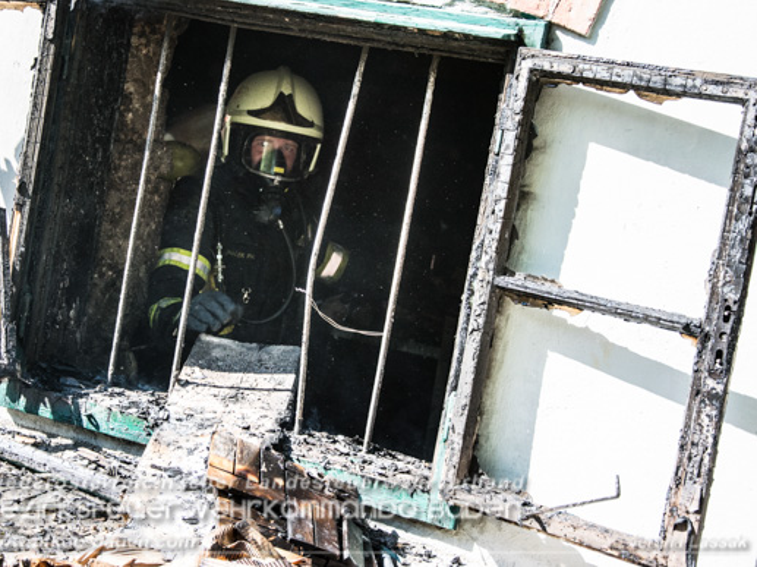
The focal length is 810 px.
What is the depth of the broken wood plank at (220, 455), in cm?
248.0
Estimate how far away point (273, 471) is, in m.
2.50
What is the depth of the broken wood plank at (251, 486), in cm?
245.1
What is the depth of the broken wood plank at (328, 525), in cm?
240.5
